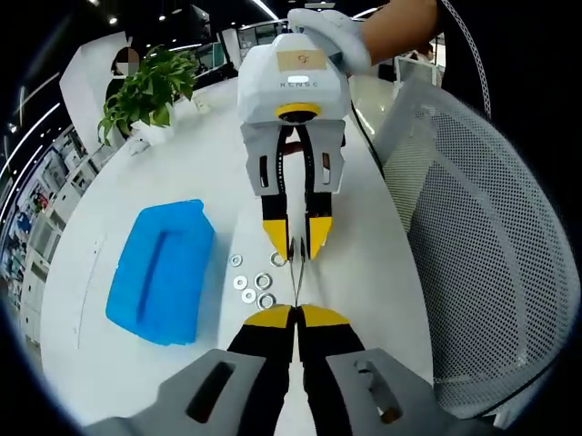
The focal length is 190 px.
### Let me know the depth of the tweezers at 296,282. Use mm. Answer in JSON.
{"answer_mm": 190}

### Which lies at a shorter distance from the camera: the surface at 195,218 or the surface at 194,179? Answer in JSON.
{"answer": "surface at 195,218"}

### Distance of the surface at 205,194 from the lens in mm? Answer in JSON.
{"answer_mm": 295}

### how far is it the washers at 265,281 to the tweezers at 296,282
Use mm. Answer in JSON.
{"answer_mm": 33}

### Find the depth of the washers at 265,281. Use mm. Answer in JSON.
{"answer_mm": 194}

